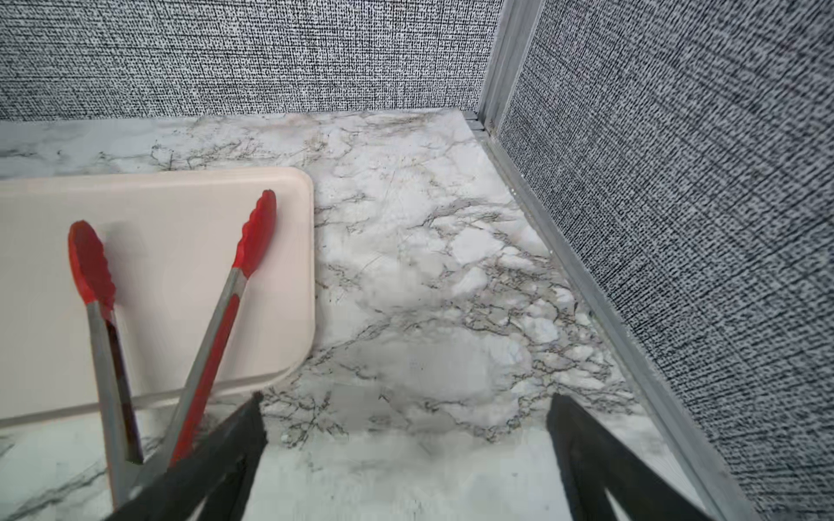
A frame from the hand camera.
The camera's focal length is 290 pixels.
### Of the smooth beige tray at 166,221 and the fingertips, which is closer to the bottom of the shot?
the fingertips

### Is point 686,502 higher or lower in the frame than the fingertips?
lower

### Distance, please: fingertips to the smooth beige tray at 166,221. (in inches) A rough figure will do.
12 in

